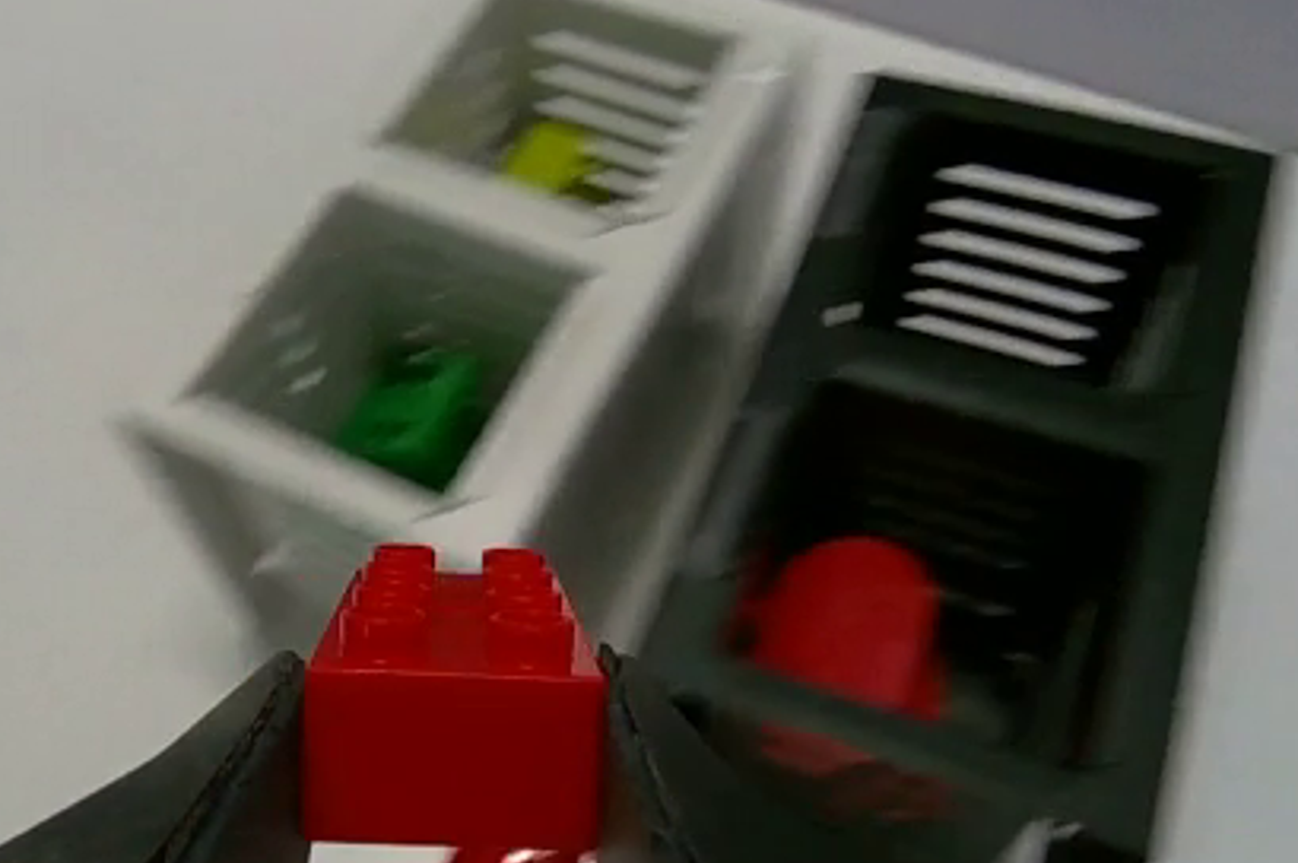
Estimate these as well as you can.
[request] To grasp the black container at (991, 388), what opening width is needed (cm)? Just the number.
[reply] 10.1
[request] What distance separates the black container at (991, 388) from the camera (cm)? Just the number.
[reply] 28.1
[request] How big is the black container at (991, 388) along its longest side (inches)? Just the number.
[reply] 7.5
